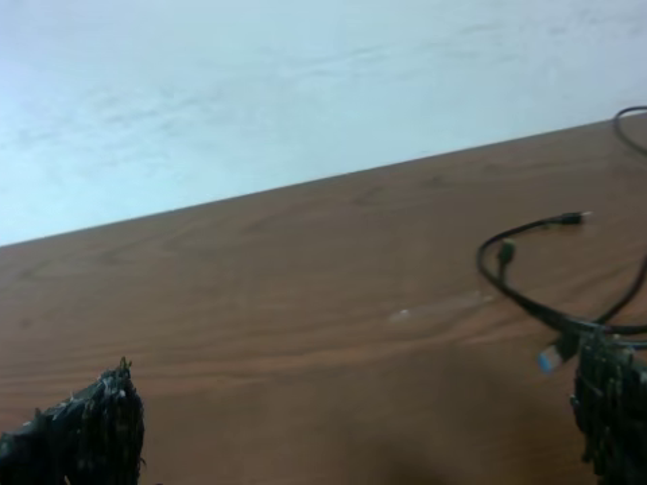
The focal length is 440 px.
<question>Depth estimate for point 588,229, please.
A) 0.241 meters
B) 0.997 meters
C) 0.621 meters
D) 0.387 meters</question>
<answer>D</answer>
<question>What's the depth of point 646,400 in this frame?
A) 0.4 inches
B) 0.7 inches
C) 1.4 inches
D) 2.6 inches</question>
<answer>D</answer>
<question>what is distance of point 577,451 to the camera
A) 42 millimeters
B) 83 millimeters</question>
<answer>B</answer>
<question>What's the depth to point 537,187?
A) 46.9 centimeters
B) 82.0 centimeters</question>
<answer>A</answer>
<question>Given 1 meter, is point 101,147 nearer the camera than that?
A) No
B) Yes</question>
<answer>B</answer>
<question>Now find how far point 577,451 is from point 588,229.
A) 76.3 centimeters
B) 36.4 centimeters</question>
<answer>B</answer>
